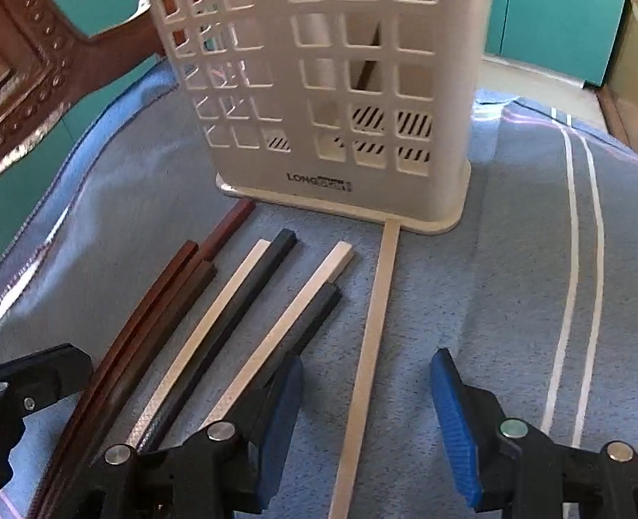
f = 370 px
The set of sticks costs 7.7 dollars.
Next, the distance between the point at 632,161 and the pale chopstick at 369,352. (Unit: inches)
8.1
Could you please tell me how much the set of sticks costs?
7.7 dollars
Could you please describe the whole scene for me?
A cream plastic basket with square openings stands on a blue-grey cloth, with dark brown, black and pale sticks lying in front of it. Black gripper parts, some with blue pads, reach in from the bottom and left edges. Carved dark wood and teal panels can be seen in the background.
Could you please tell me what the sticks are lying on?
The sticks are lying on a blue-grey cloth.
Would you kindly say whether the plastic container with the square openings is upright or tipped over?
It is upright.
